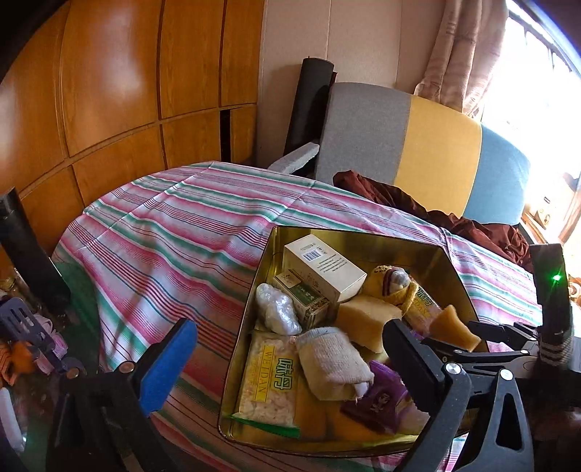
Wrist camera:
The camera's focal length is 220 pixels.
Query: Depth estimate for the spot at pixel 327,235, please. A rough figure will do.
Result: Around 320 mm.
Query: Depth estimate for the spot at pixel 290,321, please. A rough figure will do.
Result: Around 218 mm.
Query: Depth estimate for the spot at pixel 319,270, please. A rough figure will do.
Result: Around 250 mm.
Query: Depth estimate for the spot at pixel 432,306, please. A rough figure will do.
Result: Around 249 mm.
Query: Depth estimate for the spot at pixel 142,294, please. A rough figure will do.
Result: Around 250 mm.
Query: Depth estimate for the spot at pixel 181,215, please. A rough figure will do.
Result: Around 423 mm.
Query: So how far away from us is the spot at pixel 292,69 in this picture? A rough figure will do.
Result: Around 980 mm.
